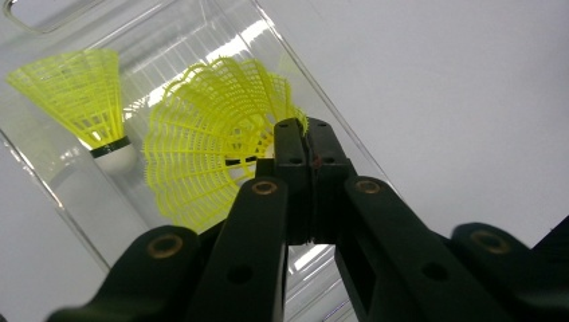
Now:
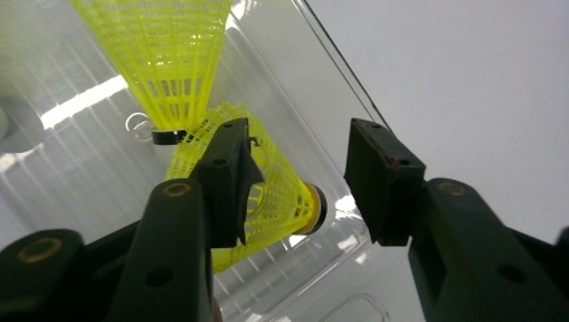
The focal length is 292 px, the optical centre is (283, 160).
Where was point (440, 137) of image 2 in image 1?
[421, 154]
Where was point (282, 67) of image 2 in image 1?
[305, 111]
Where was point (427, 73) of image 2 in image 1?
[409, 108]
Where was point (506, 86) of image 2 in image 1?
[471, 114]
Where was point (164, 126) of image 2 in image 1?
[233, 156]
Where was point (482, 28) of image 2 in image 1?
[449, 74]
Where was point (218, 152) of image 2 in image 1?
on the gripper
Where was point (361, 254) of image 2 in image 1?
hidden
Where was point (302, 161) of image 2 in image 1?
hidden
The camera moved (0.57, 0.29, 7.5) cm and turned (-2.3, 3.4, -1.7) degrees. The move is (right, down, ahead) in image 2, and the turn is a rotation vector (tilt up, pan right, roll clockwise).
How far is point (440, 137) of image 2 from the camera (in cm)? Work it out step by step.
Match in image 1: (421, 154)
Lens distortion: small
Without the rotation = (421, 154) rotated by (2.3, -3.4, 1.7) degrees = (401, 146)
Disparity in x = 401 - 440 = -39 px
Pixels from centre = 401 - 283 = 118 px
Depth = (focal length * move right - pixels from centre * move ahead) / disparity = (292 * 0.57 - 118 * 7.5) / (-39) = (166.44 - 885) / (-39) = -718.56 / (-39) = 18.4 cm
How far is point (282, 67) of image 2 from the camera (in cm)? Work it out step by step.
Match in image 1: (305, 111)
Lens distortion: small
Without the rotation = (305, 111) rotated by (2.3, -3.4, 1.7) degrees = (289, 99)
Disparity in y = 99 - 67 = 32 px
Pixels from centre = 99 - 160 = -61 px
Depth = (focal length * move down - pixels from centre * move ahead) / disparity = (292 * 0.29 - (-61) * 7.5) / 32 = (84.68 - (-457.5)) / 32 = 542.18 / 32 = 16.9 cm
